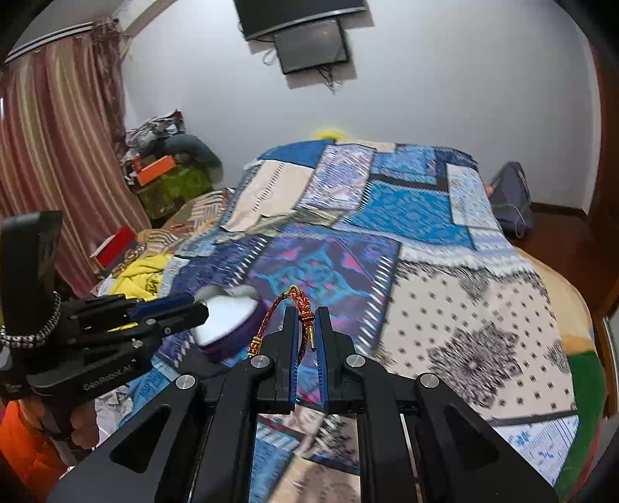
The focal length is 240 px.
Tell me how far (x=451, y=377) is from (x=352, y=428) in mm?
104

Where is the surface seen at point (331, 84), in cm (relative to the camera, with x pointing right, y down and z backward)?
(17.2, -98.3, -111.2)

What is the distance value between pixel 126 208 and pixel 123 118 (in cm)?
91.0

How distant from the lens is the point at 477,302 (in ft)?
0.72

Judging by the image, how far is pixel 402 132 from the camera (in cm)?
117.5

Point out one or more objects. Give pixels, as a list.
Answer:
- wall-mounted screen (311, 44)
- red-and-gold cord bracelet (276, 321)

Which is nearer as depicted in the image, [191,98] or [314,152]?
[314,152]

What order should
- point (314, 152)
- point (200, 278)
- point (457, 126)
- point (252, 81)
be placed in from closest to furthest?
point (200, 278) → point (314, 152) → point (457, 126) → point (252, 81)

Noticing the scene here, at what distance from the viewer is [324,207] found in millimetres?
574

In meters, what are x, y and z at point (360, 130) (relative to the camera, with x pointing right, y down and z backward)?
(0.350, -0.744, -1.256)

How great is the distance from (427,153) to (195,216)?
101.9 centimetres

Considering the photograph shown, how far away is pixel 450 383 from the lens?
0.548 ft

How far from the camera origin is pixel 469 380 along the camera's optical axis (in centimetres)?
15.4

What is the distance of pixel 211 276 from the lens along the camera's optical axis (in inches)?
14.01

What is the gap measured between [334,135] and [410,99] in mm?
525

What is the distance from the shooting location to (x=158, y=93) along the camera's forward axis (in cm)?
136.1

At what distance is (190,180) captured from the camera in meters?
1.56

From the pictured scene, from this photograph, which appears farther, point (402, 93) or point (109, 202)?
point (109, 202)
